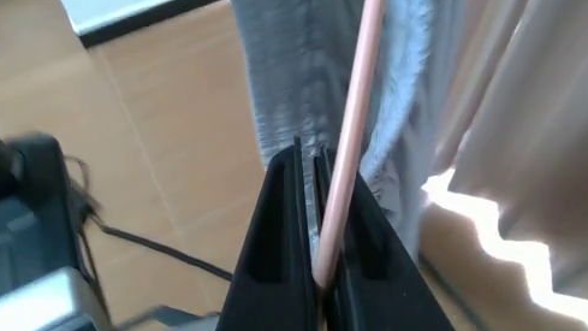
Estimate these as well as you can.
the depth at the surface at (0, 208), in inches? About 16.9 in.
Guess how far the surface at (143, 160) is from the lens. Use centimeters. It's about 137.9 cm away.
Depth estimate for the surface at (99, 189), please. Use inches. About 52.3 in.
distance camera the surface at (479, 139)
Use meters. Looks like 0.965 m.
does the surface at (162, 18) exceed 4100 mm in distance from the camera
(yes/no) no
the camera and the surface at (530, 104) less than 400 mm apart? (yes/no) no
